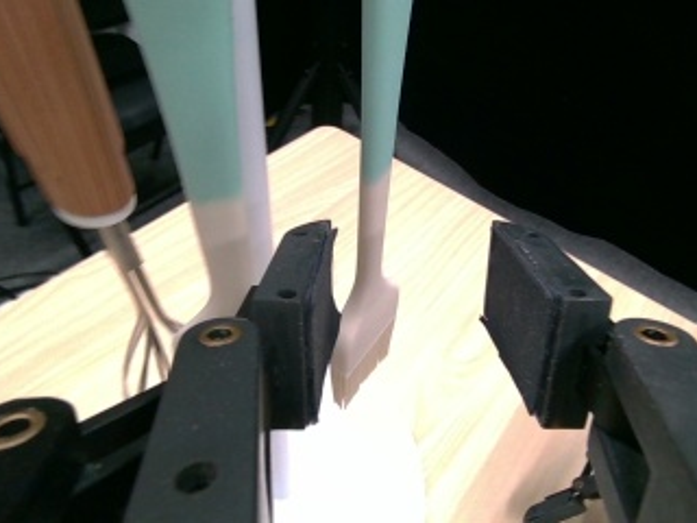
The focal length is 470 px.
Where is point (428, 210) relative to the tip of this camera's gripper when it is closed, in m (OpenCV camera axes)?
(0.080, -0.064, 0.459)

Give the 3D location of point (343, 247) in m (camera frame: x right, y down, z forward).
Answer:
(-0.005, -0.015, 0.520)

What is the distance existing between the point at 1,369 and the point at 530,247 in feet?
1.50

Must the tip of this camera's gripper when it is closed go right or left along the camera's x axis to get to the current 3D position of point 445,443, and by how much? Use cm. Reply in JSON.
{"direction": "right", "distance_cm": 6.2}

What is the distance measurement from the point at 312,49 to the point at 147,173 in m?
0.65

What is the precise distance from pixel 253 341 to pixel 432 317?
0.40 m

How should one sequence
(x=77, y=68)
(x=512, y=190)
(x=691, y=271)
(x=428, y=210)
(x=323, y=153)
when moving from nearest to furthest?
(x=77, y=68)
(x=428, y=210)
(x=323, y=153)
(x=691, y=271)
(x=512, y=190)

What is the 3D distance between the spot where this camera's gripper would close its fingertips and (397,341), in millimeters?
342

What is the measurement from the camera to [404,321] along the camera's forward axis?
18.08 inches

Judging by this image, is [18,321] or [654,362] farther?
[18,321]

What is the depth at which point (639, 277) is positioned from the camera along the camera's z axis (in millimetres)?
1235

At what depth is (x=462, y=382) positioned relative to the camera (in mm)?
418

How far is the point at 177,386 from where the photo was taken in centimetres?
6.4

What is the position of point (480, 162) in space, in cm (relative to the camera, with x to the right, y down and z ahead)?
(40.9, -30.7, 143.8)

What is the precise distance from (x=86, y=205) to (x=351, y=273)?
396 millimetres

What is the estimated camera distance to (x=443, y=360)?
1.416ft

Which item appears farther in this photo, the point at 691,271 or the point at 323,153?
the point at 691,271

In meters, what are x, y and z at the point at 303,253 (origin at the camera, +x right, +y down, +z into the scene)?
(-0.009, -0.002, 0.097)

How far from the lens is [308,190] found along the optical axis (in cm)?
58.0

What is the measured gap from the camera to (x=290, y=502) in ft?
1.11

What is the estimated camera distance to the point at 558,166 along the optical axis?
4.045 ft

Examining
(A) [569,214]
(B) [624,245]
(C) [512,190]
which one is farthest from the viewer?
(C) [512,190]

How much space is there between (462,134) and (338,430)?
123.8 cm

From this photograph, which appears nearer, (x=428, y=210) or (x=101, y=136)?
(x=101, y=136)

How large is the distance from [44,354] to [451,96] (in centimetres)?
127.5

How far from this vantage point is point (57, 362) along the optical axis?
16.24 inches

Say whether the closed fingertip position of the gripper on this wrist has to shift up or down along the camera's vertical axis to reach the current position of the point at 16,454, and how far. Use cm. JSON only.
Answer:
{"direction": "down", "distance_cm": 2.0}
